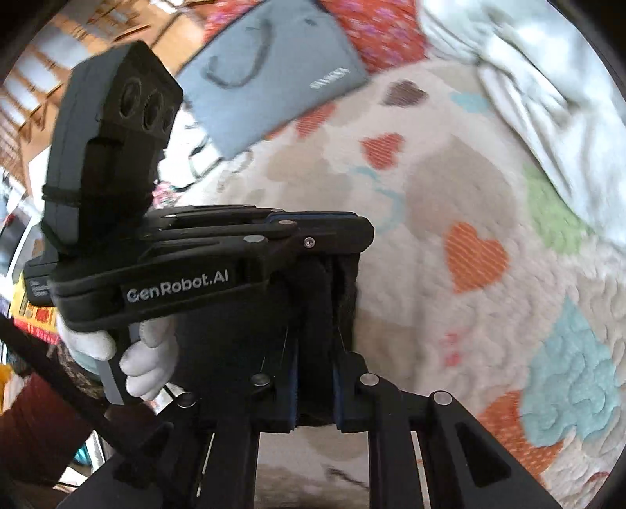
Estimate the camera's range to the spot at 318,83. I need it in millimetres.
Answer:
329 mm.
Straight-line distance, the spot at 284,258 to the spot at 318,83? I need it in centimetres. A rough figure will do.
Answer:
40 cm.
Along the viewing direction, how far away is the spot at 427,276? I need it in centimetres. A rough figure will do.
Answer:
16 cm.
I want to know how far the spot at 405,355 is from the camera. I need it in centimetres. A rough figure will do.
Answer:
15 cm.
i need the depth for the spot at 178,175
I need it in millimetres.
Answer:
543 mm.
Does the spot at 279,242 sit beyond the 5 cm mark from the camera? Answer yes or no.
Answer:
Yes.
